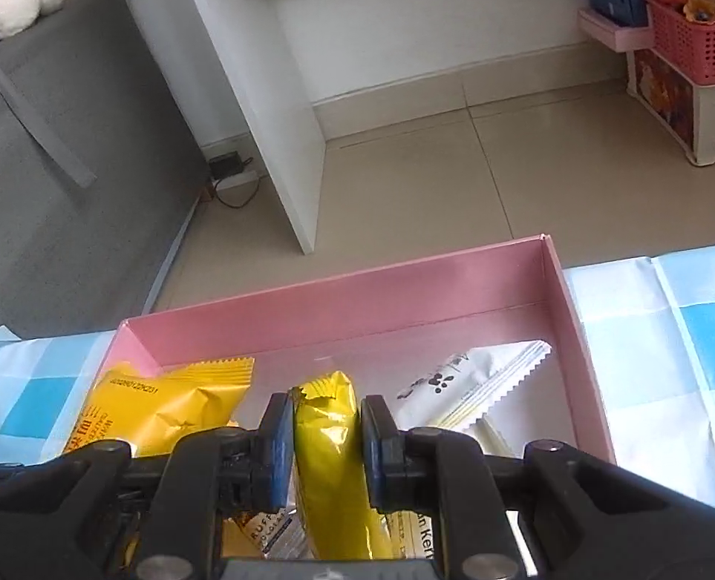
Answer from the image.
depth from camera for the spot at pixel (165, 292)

930 millimetres

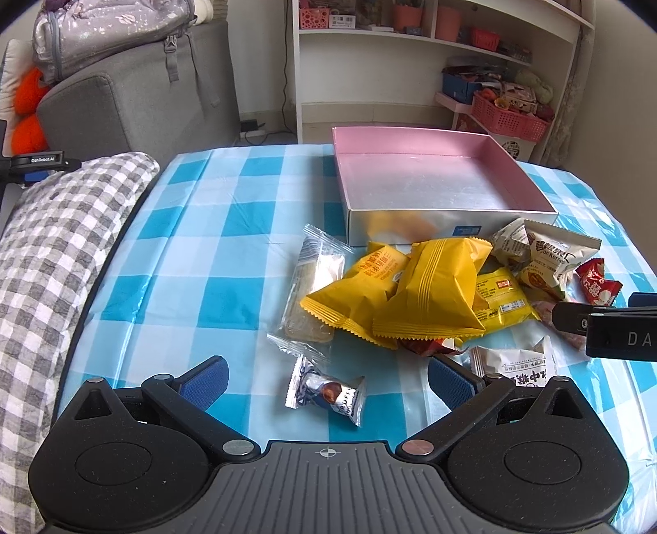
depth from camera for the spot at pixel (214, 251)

298 millimetres

